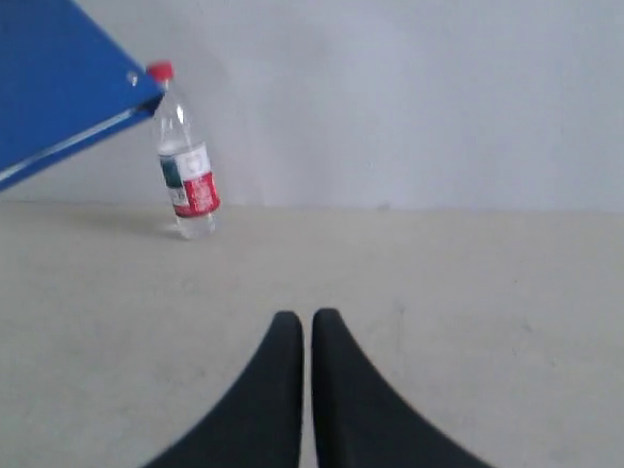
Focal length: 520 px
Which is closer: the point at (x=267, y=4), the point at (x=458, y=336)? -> The point at (x=458, y=336)
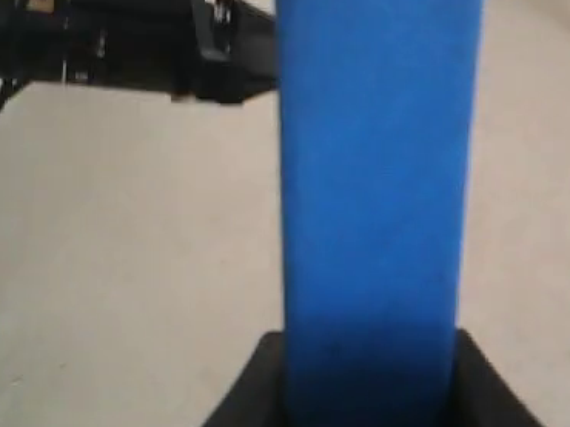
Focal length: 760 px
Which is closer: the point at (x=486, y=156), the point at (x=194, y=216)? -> The point at (x=486, y=156)
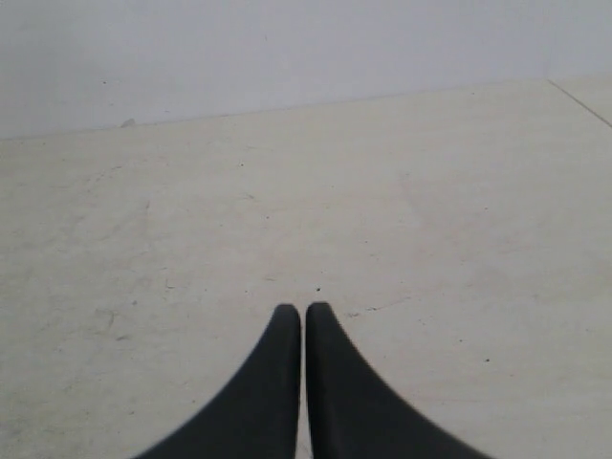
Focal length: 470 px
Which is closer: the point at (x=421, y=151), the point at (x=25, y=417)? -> The point at (x=25, y=417)
